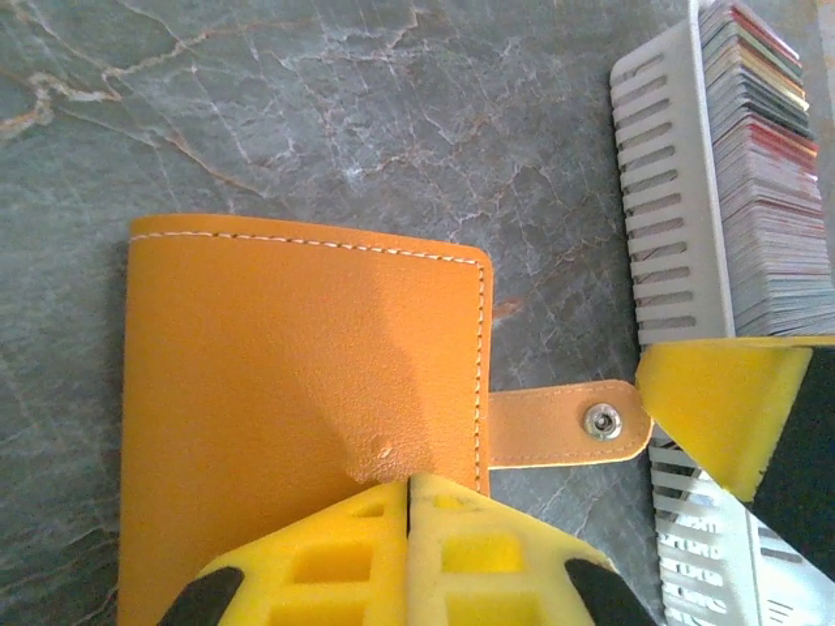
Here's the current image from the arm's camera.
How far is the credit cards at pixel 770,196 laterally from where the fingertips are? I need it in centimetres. 13.0 right
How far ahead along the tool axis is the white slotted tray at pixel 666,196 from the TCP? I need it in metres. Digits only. 0.135
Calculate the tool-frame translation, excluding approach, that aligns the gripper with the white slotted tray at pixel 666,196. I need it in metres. 0.098 right, 0.026 up
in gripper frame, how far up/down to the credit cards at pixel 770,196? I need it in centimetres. 2.9 up
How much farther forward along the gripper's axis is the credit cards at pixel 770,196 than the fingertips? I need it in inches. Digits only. 4.8
